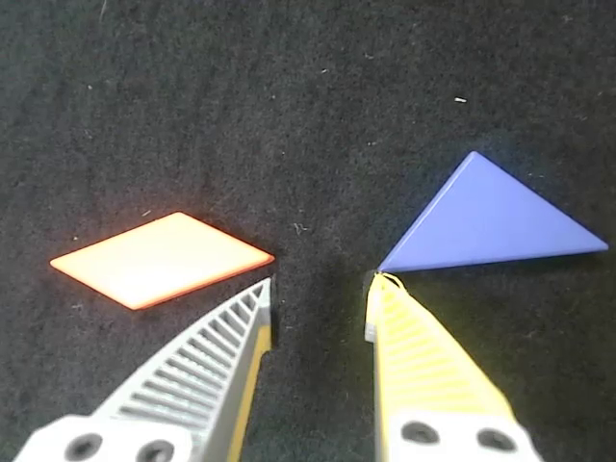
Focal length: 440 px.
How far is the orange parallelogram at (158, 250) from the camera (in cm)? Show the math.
Physical size ≈ 2.8 cm
Opposite edges: (148, 223), (175, 296)
Apparent size = √((175 - 148)² + (296 - 223)²) = 78 px
Depth = focal length · physical size / apparent size = 440 · 2.8 / 78 = 15.8 cm
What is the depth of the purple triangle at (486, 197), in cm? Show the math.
Physical size ≈ 3.2 cm
Opposite edges: (482, 156), (493, 262)
Apparent size = √((493 - 482)² + (262 - 156)²) = 107 px
Depth = focal length · physical size / apparent size = 440 · 3.2 / 107 = 13.2 cm
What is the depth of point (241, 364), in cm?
10.2
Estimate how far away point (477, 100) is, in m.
0.145
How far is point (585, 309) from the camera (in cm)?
13.4
